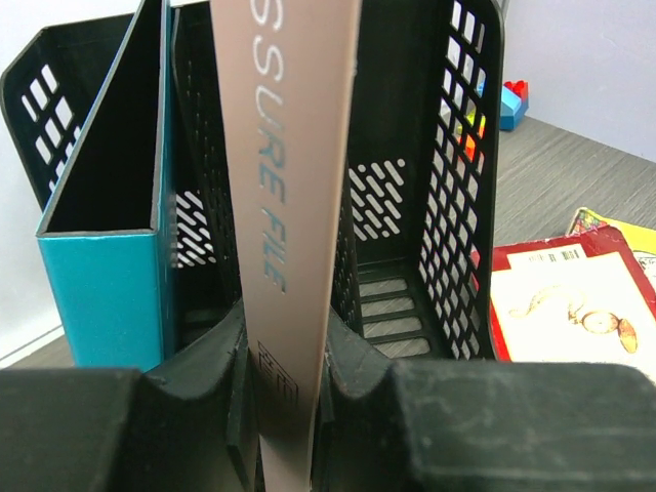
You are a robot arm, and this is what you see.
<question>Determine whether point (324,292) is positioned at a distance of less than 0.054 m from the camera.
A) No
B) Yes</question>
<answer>A</answer>
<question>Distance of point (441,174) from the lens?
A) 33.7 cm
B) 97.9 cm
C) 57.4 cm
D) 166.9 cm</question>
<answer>A</answer>
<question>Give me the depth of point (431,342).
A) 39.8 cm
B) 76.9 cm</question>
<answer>A</answer>
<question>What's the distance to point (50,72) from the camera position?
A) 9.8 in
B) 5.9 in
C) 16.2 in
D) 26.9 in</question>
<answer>A</answer>
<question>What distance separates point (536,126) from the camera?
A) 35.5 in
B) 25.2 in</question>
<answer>B</answer>
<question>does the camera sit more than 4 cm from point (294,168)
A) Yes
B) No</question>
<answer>A</answer>
